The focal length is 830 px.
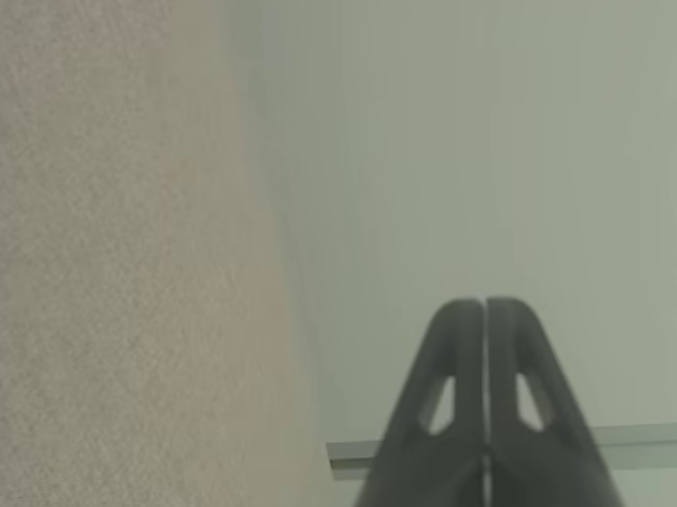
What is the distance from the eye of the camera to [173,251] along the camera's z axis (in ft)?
1.131

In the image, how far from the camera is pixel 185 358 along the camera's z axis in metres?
0.348

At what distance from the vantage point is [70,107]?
0.922 ft

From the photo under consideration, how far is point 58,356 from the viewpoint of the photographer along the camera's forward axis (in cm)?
26.4

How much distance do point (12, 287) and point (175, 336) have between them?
10.1 cm

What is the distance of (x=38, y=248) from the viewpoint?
25.9 centimetres

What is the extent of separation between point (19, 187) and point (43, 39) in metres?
0.049

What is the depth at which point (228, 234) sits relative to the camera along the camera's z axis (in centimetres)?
41.1

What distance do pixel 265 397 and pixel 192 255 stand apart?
0.358ft

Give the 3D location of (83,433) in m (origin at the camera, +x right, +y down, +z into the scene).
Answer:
(-0.077, 0.056, 0.273)

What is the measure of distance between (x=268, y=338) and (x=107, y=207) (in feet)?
0.586

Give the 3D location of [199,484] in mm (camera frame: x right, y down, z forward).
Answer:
(-54, 94, 350)

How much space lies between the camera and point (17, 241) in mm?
250

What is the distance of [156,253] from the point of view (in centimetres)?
33.3

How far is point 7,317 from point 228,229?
17.5cm

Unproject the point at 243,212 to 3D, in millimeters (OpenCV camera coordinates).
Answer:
(-46, -21, 442)

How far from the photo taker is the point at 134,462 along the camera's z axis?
0.989ft
